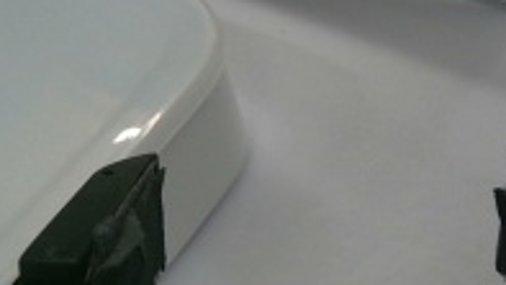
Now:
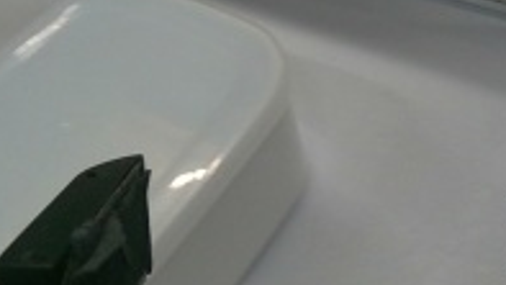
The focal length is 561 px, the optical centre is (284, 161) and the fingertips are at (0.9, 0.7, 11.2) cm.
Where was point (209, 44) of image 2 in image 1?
[139, 8]
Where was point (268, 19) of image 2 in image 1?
out of view
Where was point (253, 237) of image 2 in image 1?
[190, 213]
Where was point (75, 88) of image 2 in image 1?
out of view
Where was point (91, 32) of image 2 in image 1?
out of view
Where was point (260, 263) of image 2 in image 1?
[198, 240]
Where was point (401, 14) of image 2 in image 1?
out of view
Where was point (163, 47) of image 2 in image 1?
[90, 10]
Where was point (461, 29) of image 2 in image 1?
[414, 5]
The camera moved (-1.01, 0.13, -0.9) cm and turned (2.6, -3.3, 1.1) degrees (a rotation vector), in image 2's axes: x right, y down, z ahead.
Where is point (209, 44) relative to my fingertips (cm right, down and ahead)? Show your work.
In image 1: (139, 8)
Lens distortion: small
Corrected for the turn = (139, 8) rotated by (-2.6, 3.3, -1.1) degrees = (172, 39)
Shift in x = 172 - 209 = -37 px
Pixels from centre = 172 - 284 = -112 px
Depth = (focal length · move right - pixels from centre · move ahead) / shift = (561 · (-1.01) - (-112) · (-0.9)) / (-37) = (-566.61 - 100.8) / (-37) = -667.41 / (-37) = 18.0 cm
Right of the camera = (x - centre x) · depth / focal length = (209 - 284) · 18.0 / 561 = -2.4 cm
Down from the camera = (y - centre y) · depth / focal length = (44 - 161) · 18.0 / 561 = -3.8 cm
From the fingertips = (right, down, depth) - fingertips = (-2.4, -3.8, 18.0) - (0.9, 0.7, 11.2) = (-3.3, -4.5, 6.8) cm
Is that point where the fingertips would close? no
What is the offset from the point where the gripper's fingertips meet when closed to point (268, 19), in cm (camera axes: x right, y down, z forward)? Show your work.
In image 1: out of view, so can't triangulate
Depth ≈ 28.3 cm
Right of the camera = (x - centre x) · depth / focal length = (268 - 284) · 28.3 / 561 = -0.8 cm
Down from the camera = (y - centre y) · depth / focal length = (19 - 161) · 28.3 / 561 = -7.2 cm
From the fingertips = (right, down, depth) - fingertips = (-0.8, -7.2, 28.3) - (0.9, 0.7, 11.2) = (-1.7, -7.9, 17.1) cm
Is that point where the fingertips would close? no
